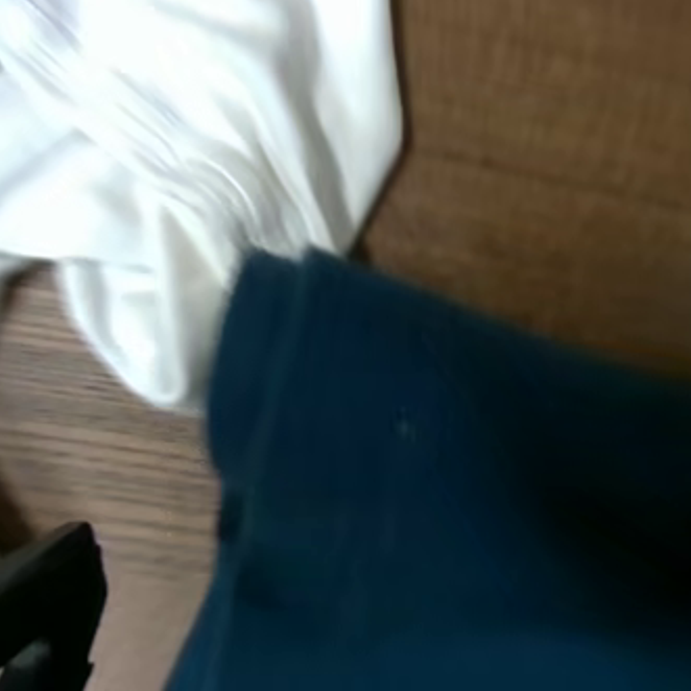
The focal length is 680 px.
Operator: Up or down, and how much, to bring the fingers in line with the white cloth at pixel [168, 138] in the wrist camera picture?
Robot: up by 4.6 cm
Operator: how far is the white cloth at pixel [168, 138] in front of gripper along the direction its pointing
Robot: 5.9 cm
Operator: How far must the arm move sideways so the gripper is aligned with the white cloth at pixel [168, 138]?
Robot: left by 4.8 cm
